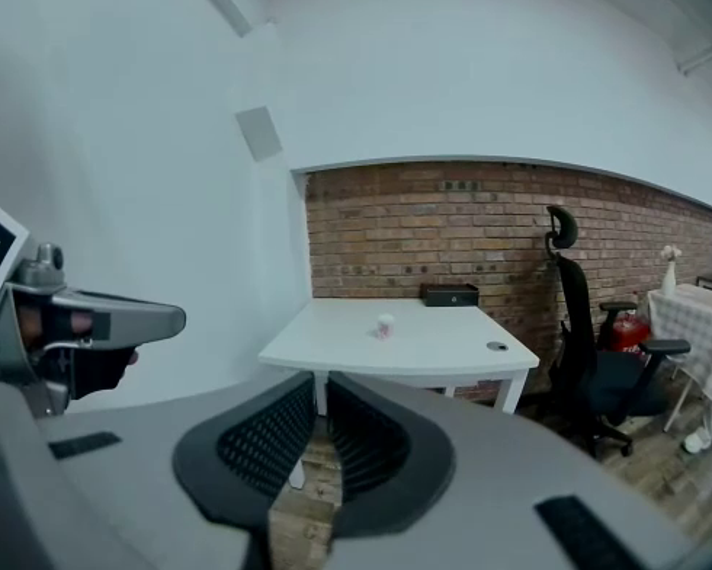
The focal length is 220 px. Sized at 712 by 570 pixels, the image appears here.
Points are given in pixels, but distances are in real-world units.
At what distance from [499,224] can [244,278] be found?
1232 millimetres

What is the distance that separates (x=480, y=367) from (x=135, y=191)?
96.4cm

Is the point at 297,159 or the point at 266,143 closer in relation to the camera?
the point at 266,143

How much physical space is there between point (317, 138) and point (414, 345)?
0.93m

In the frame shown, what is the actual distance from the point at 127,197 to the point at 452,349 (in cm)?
93.9

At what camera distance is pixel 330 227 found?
1.09 m

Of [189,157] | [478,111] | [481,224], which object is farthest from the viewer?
[481,224]

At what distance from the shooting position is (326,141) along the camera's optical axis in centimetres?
86.1

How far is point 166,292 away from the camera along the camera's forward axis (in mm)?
444

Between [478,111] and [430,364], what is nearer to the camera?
[430,364]

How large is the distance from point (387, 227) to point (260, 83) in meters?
0.97

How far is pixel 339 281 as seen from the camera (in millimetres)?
1143

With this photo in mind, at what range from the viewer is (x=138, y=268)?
1.179 ft

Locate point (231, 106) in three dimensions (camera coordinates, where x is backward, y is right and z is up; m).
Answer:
(-0.639, -0.484, 0.726)

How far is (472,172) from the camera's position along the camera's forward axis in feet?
3.21

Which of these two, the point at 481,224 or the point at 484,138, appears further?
the point at 481,224

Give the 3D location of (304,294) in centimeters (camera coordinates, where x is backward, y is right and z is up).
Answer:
(-107.9, -25.7, -4.9)

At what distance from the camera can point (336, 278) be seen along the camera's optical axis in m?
1.14

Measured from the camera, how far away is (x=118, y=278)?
0.31 metres

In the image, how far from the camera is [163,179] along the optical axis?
0.40 metres

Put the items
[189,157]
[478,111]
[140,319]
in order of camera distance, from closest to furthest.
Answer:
[140,319] → [189,157] → [478,111]

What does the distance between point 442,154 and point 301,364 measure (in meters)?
0.98

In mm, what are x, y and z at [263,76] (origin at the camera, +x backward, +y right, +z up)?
(-768, -430, 1055)
